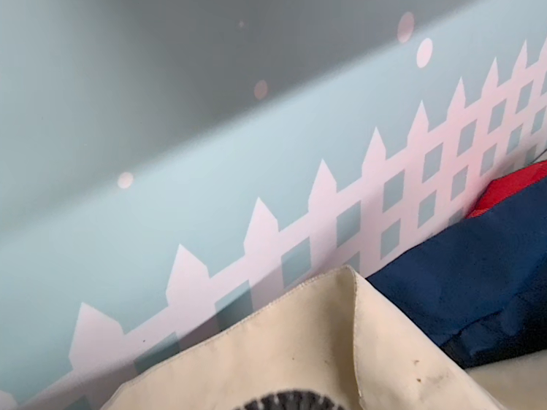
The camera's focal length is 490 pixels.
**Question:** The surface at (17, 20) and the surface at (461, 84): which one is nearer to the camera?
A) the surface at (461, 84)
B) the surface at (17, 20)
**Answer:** B

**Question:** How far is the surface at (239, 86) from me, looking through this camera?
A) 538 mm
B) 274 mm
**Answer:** B

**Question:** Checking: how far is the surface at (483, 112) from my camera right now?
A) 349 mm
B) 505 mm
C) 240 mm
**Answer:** B

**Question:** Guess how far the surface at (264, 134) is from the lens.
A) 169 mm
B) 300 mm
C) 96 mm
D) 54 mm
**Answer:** B

